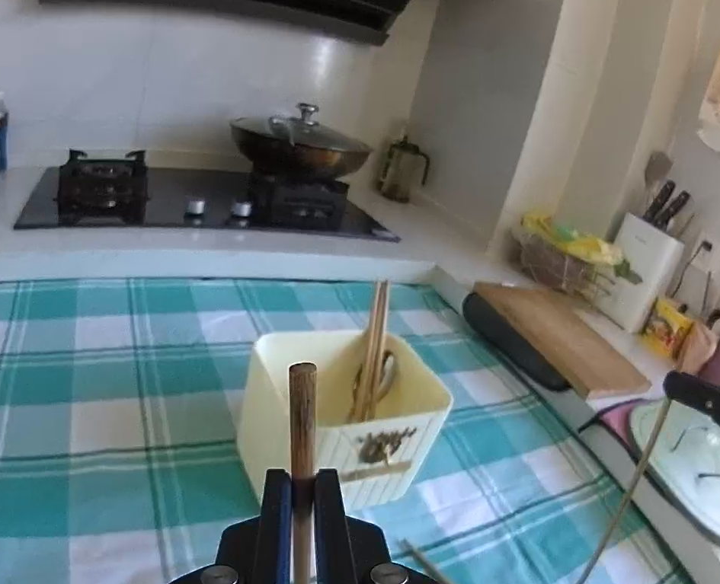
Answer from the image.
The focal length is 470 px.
Prompt: In this image, which is closer: the teal checked tablecloth seen at (35, 439) or the lidded wok seen at (302, 146)?
Response: the teal checked tablecloth

Prompt: is the gas hob seen at (195, 203) closer than 200 centimetres to the camera
(yes/no)
Response: yes

Prompt: Of pixel (196, 166) and pixel (69, 365), which lies nearer to the camera?
Response: pixel (69, 365)

Prompt: Estimate the distance from the camera to the cream utensil holder seen at (347, 428). Roughly is fine. Write numbers in words.
Response: thirty-four centimetres

Prompt: Compute the depth of pixel (155, 102) in camera coordinates. Roughly is fine. Write numbers in words.
Response: one hundred seven centimetres

Prompt: Need the closer of pixel (154, 217) and pixel (564, 62) to the camera.
Response: pixel (154, 217)

Prompt: Distance, the wooden cutting board seen at (561, 336) to the teal checked tablecloth seen at (35, 439)? Roughly is fine. Write numbers in words.
Response: seventy-seven centimetres

